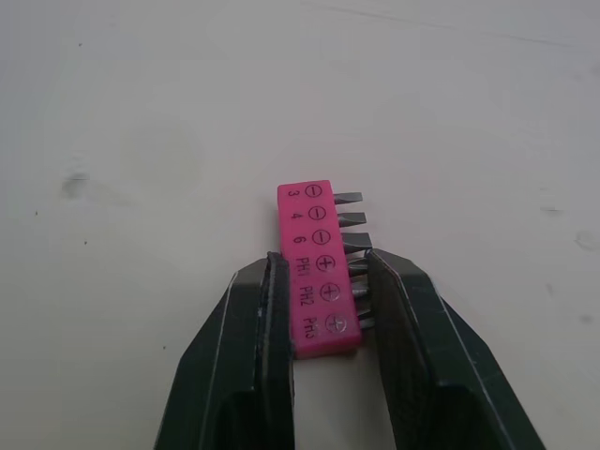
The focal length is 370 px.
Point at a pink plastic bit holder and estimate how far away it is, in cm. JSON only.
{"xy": [317, 266], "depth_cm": 9.4}
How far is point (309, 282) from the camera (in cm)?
9.2
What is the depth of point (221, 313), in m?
0.069
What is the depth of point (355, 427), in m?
0.082
